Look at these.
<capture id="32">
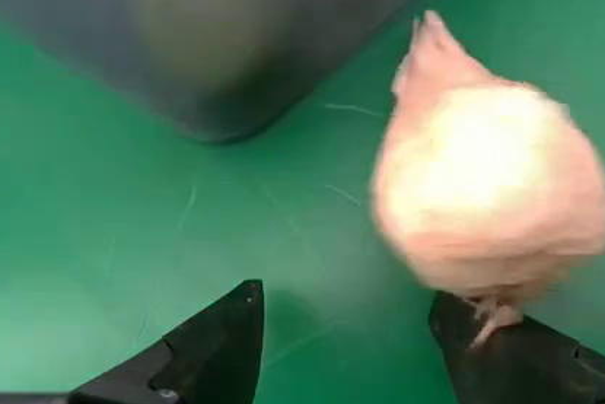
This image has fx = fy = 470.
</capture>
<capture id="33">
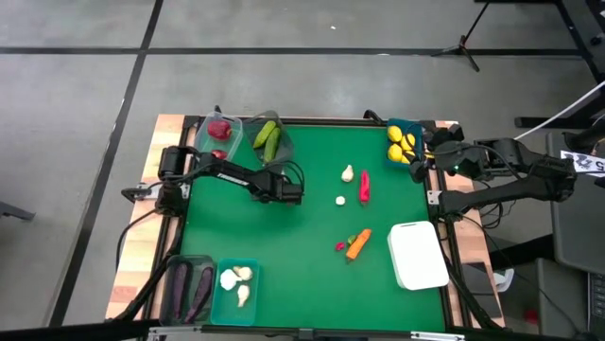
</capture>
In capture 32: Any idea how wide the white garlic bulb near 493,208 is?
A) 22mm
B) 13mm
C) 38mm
C
